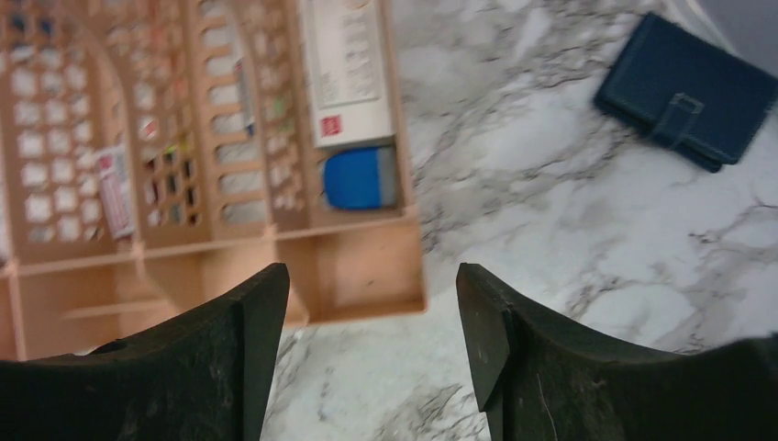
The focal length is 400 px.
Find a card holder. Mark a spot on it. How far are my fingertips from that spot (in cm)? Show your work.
Where the fingertips would meet: at (373, 272), depth ≈ 14.9 cm
Card holder: at (682, 91), depth ≈ 27.2 cm
Forward = object depth - fingertip depth = 27.2 - 14.9 = 12.3 cm
Right of the fingertips ≈ 20.8 cm
Down from the fingertips ≈ -11.0 cm
Total distance = √(forward² + right² + down²) = √(12.3² + 20.8² + (-11.0)²) = 26.6 cm
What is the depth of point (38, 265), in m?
0.232
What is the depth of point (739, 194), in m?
0.289
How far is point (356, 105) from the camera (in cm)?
26.9
